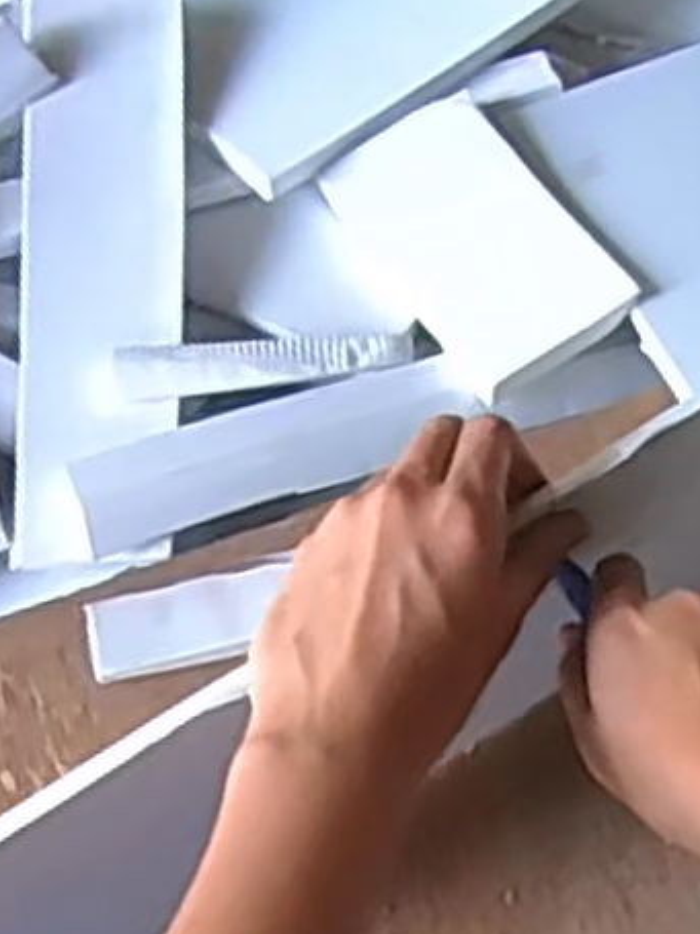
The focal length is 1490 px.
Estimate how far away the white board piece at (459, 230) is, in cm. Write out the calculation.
Edge pixels: (376, 136), (571, 358)
Real span ≈ 13.1 cm
Span in the image = √((571 - 376)² + (358 - 136)²) = 295 px
Depth = focal length · real span / span in the image = 1490 · 13.1 / 295 = 66.2 cm
